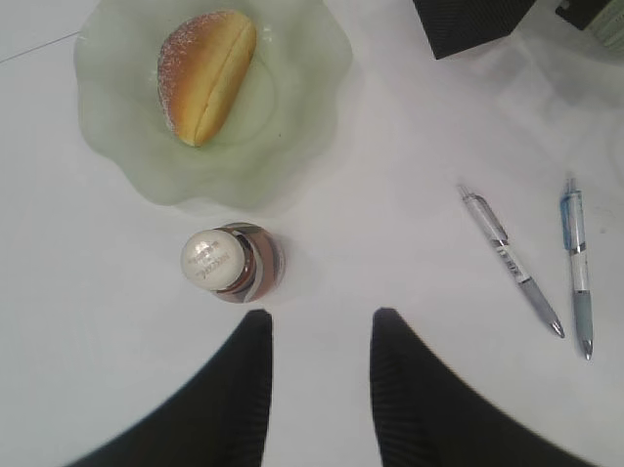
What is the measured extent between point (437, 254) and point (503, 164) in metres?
0.097

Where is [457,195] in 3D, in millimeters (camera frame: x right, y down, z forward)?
(126, -33, 416)

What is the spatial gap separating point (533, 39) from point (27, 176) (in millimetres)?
465

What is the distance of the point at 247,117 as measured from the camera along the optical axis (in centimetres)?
42.2

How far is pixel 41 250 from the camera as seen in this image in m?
0.422

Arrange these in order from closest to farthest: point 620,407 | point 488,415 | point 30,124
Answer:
1. point 488,415
2. point 620,407
3. point 30,124

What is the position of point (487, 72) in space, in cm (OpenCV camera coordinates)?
(15.6, -14.3, 42.5)

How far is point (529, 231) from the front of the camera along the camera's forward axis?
1.352 ft

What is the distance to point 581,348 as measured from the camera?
403mm

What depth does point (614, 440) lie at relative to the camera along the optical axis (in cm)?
39.7

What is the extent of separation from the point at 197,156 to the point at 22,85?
0.177 m

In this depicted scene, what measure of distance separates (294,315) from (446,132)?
8.14 inches

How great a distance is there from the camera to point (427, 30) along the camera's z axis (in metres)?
0.423

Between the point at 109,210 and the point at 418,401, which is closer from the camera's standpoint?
the point at 418,401

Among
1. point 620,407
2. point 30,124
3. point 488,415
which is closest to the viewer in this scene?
point 488,415

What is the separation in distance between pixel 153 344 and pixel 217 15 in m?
0.277

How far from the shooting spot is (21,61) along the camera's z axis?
437 mm

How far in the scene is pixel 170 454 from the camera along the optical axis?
65 mm

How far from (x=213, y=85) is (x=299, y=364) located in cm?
23.8

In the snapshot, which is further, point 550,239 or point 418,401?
point 550,239

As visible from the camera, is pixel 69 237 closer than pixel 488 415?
No

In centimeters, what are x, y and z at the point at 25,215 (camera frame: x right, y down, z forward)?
(-25.0, -1.6, 42.5)

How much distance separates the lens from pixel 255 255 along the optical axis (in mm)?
294
